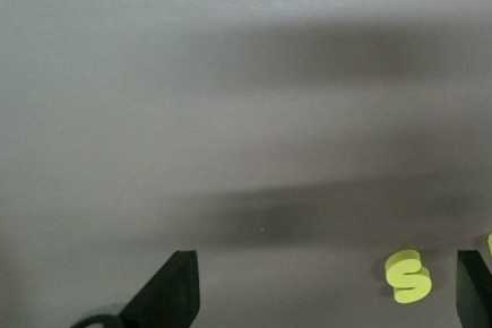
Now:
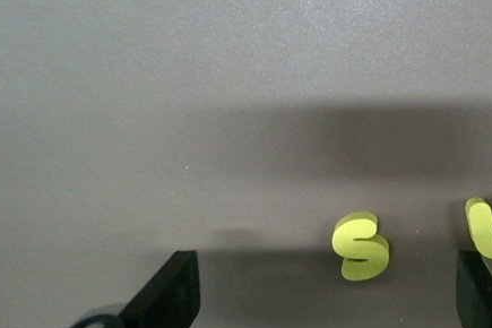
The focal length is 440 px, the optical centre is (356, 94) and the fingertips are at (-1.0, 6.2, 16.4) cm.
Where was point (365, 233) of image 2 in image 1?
[413, 269]
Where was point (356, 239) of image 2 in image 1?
[405, 274]
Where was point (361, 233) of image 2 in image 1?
[409, 269]
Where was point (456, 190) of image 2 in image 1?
[480, 224]
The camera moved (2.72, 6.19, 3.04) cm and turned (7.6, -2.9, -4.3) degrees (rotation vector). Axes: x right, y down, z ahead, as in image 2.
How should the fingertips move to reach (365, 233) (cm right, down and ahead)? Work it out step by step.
Same point in image 1: (413, 269)
Lens distortion: small
Without the rotation = (413, 269) rotated by (-7.6, 2.9, 4.3) degrees = (424, 347)
Parallax in y = 347 - 233 = 114 px
Pixels from centre = 347 - 94 = 253 px
Depth = (focal length * move down - pixels from centre * move ahead) / parallax = (440 * 6.19 - 253 * 3.04) / 114 = (2723.6 - 769.12) / 114 = 1954.48 / 114 = 17.1 cm
Right of the camera = (x - centre x) * depth / focal length = (365 - 356) * 17.1 / 440 = 0.3 cm
Down from the camera = (y - centre y) * depth / focal length = (233 - 94) * 17.1 / 440 = 5.4 cm
Offset = (right, down, depth) - fingertips = (0.3, 5.4, 17.1) - (-1.0, 6.2, 16.4) = (1.3, -0.8, 0.7) cm
Is that point where the fingertips would close? maybe
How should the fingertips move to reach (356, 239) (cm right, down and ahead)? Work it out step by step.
Same point in image 1: (405, 274)
Lens distortion: small
Without the rotation = (405, 274) rotated by (-7.6, 2.9, 4.3) degrees = (415, 352)
Parallax in y = 352 - 239 = 113 px
Pixels from centre = 352 - 94 = 258 px
Depth = (focal length * move down - pixels from centre * move ahead) / parallax = (440 * 6.19 - 258 * 3.04) / 113 = (2723.6 - 784.32) / 113 = 1939.28 / 113 = 17.2 cm
Right of the camera = (x - centre x) * depth / focal length = (356 - 356) * 17.2 / 440 = 0.0 cm
Down from the camera = (y - centre y) * depth / focal length = (239 - 94) * 17.2 / 440 = 5.7 cm
Offset = (right, down, depth) - fingertips = (0.0, 5.7, 17.2) - (-1.0, 6.2, 16.4) = (1.0, -0.5, 0.8) cm
Is that point where the fingertips would close? maybe
